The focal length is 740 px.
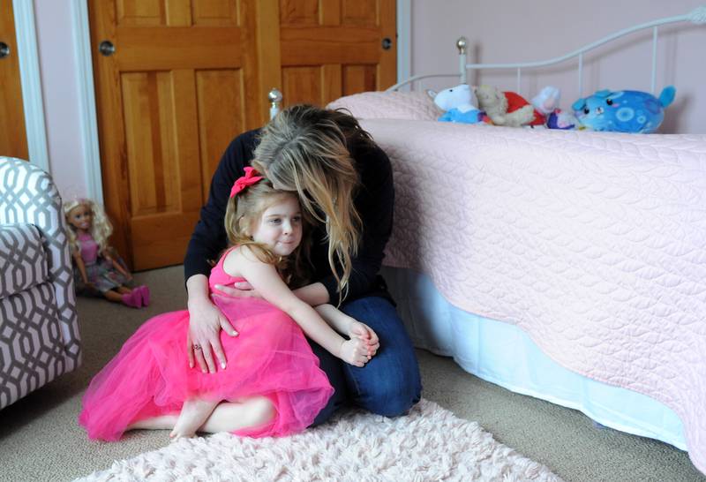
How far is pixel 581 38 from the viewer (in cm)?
282

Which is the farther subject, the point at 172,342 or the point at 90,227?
the point at 90,227

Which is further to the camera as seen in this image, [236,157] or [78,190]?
[78,190]

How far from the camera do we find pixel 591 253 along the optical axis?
1475 mm

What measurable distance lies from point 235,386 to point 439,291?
0.61m

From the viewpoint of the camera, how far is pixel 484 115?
250cm

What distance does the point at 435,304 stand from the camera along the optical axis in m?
1.97

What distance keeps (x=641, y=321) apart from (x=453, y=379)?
0.59 metres

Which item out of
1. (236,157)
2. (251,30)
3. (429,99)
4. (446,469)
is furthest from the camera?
(251,30)

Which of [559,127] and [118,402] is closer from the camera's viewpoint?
[118,402]

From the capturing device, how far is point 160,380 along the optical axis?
152 cm

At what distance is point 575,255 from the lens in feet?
4.95

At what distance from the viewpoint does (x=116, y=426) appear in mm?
1548

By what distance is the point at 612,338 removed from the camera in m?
1.45

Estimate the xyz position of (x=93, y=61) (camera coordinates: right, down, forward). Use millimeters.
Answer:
(-972, -672, 2781)

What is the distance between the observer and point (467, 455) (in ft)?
4.78

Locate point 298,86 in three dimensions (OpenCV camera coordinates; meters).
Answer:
(-0.24, -0.68, 3.27)

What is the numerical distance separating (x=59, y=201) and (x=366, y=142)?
72 centimetres

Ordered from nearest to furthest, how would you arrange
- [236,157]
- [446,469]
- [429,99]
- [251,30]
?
[446,469] < [236,157] < [429,99] < [251,30]

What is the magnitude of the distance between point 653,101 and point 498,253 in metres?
1.04

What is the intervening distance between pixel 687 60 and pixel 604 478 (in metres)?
1.61

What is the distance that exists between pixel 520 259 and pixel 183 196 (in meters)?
1.80

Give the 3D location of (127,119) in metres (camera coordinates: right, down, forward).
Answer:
(-0.88, -0.47, 2.89)
